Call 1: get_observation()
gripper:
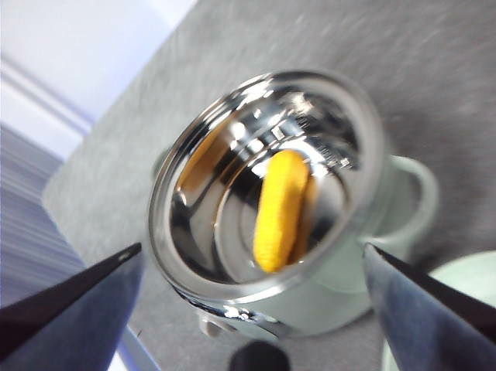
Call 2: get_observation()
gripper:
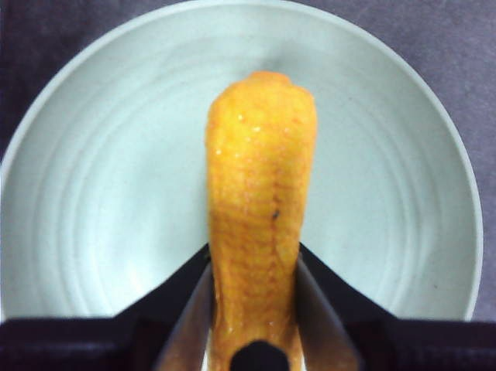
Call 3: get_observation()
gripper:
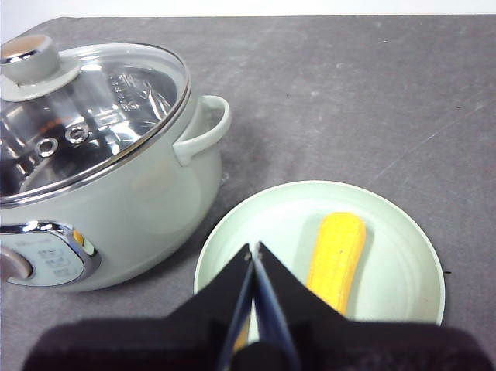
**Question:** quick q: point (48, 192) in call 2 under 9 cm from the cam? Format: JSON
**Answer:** {"result": false}

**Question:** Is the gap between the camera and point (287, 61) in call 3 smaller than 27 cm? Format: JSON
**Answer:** {"result": false}

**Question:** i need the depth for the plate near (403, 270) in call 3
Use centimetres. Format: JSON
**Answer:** {"result_cm": 29.3}

